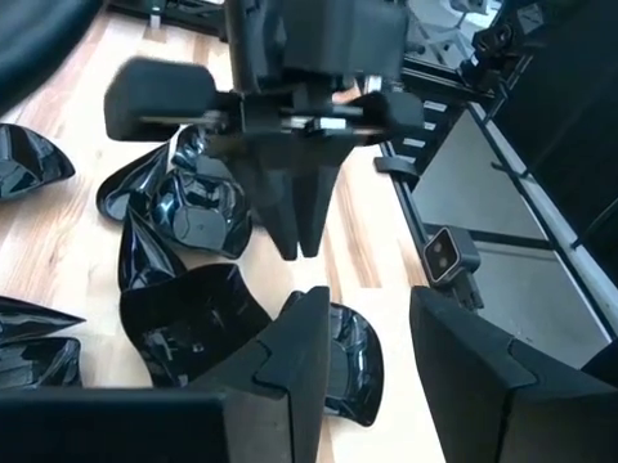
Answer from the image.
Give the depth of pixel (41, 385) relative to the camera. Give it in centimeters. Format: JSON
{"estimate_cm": 24.1}
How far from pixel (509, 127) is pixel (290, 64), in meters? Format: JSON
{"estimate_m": 2.776}
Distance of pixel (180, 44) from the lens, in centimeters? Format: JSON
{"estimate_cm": 59.1}
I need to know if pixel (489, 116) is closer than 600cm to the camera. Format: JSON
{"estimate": true}
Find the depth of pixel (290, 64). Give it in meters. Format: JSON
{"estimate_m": 0.212}
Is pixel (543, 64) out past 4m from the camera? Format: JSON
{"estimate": false}
